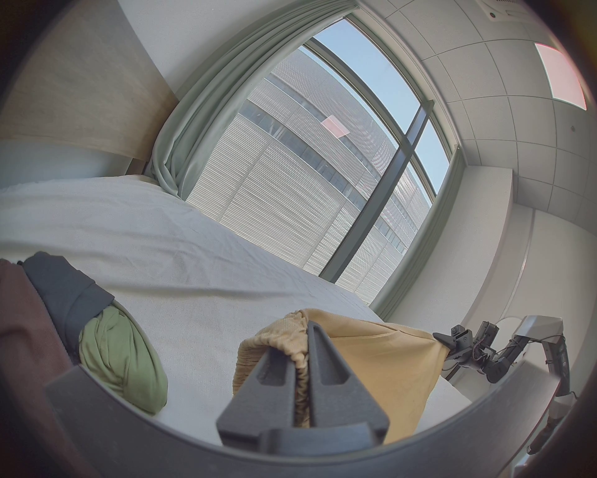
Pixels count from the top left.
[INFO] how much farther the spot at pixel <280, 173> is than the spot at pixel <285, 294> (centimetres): 50.5
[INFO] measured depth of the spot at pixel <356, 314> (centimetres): 91.3
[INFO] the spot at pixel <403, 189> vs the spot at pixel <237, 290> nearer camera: spot at pixel <237, 290>
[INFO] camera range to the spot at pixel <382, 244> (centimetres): 157.1
